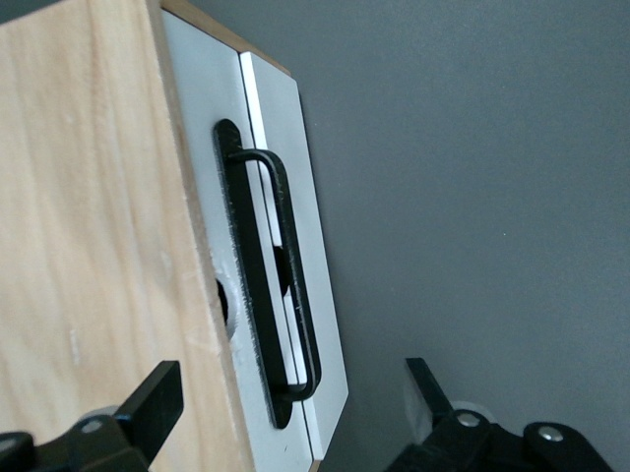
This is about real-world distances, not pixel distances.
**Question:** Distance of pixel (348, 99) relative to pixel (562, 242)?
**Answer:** 9.2 in

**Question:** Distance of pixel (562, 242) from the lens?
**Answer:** 13.3 in

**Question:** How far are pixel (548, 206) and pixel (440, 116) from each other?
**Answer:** 4.9 in

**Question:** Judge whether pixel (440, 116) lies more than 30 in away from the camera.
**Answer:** No

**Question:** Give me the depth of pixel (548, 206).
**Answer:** 13.2 in

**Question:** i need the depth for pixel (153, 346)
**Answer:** 8.5 in

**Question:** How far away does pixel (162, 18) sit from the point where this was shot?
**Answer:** 7.5 in

